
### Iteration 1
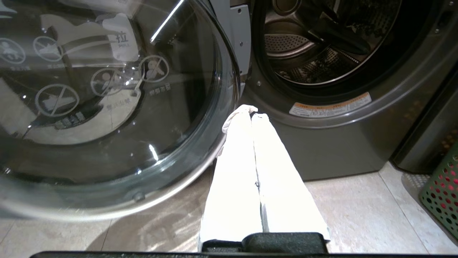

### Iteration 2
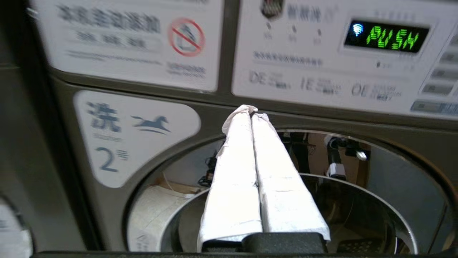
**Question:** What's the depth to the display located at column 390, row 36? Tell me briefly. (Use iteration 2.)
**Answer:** 20.8 centimetres.


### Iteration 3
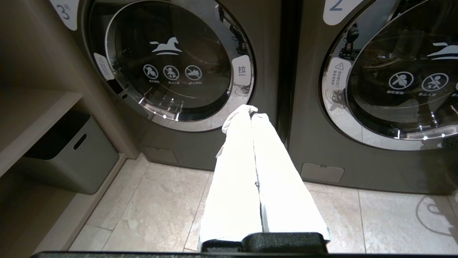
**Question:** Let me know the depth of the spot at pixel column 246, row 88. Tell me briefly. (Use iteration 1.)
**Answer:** 61.3 centimetres or so.


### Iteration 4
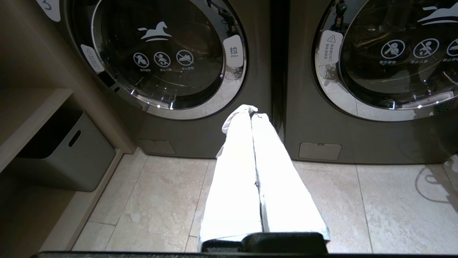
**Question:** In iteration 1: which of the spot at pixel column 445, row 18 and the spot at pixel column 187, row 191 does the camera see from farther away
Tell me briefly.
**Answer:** It's the spot at pixel column 187, row 191.

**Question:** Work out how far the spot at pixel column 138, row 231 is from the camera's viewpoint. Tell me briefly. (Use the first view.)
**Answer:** About 78.4 centimetres from the camera.

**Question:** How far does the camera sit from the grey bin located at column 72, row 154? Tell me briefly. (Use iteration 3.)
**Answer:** Roughly 96.2 centimetres.

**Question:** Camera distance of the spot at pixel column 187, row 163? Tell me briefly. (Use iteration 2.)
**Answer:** 31.5 centimetres or so.

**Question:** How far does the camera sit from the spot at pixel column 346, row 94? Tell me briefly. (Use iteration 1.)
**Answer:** About 68.4 centimetres from the camera.

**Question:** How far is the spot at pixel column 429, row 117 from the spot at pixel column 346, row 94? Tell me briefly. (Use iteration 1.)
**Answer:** It's about 32.8 centimetres.

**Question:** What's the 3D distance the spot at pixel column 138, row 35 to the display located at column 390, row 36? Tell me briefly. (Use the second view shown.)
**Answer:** Estimated: 23.3 centimetres.

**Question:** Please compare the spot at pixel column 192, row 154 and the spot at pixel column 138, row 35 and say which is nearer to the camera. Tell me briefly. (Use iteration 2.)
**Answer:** The spot at pixel column 138, row 35 is nearer the lens.

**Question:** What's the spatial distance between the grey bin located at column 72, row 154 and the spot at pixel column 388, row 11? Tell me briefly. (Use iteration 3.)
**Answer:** ~115.9 centimetres

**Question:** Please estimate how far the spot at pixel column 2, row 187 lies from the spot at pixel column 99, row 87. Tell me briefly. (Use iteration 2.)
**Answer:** My estimate is 26.5 centimetres.

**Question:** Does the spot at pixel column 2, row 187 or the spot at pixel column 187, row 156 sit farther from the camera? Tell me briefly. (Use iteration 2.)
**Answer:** My answer is the spot at pixel column 2, row 187.

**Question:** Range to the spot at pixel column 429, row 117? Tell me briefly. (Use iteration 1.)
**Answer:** Looks like 75.9 centimetres.

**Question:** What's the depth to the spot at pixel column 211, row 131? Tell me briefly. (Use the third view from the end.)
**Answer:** Approximately 28.4 centimetres.

